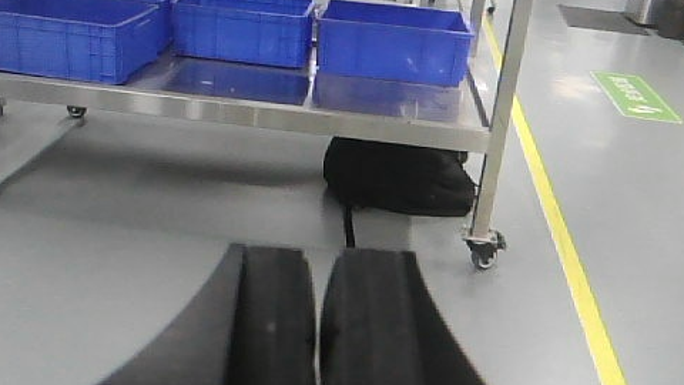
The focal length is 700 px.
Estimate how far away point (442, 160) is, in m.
2.122
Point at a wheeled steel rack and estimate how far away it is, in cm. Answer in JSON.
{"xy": [479, 133], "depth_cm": 169.7}
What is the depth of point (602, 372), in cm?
151.8
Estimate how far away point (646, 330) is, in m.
1.677
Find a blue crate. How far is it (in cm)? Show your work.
Location: (220, 23)
Endpoints: (174, 20), (311, 34)
Size in pixels = sqrt((311 - 174)^2 + (34 - 20)^2) = 138 px
True size: about 41.0 cm
Depth = focal length * true size / size in pixels = 700 * 41.0 / 138 = 208.0 cm
